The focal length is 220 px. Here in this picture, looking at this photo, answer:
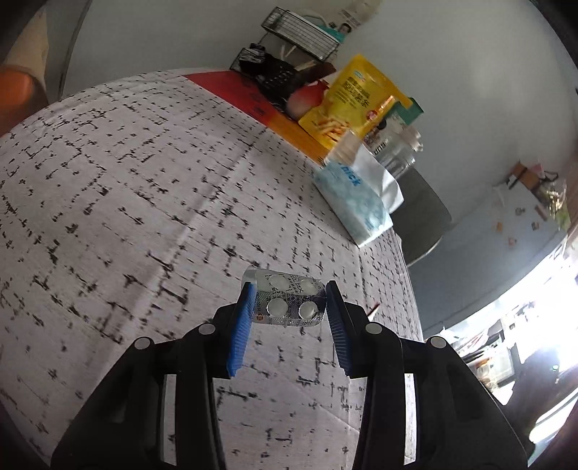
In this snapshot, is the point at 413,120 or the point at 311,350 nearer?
the point at 311,350

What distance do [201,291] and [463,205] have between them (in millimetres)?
1354

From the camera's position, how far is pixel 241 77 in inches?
23.14

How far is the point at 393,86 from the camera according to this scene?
46.5 centimetres

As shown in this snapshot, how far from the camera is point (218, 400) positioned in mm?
106

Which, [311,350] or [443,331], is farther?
[443,331]

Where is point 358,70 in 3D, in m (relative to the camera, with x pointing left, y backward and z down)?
(-0.191, -0.467, -0.438)

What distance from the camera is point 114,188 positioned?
14.2 centimetres

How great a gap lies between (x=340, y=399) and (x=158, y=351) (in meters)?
0.170

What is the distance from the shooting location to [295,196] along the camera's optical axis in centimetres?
31.7

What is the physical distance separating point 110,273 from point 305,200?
0.891ft

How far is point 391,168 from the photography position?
55.2cm

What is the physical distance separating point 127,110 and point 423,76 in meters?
1.004

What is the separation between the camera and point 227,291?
164mm

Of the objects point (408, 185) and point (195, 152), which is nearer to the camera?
point (195, 152)

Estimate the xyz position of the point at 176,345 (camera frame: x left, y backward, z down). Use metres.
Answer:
(0.044, -0.071, 0.045)

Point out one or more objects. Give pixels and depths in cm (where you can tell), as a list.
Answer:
- wire rack (299, 32)
- silver pill blister pack (287, 302): 11.2 cm
- patterned tablecloth (126, 216): 13.9 cm

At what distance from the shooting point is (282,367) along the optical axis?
14.9cm
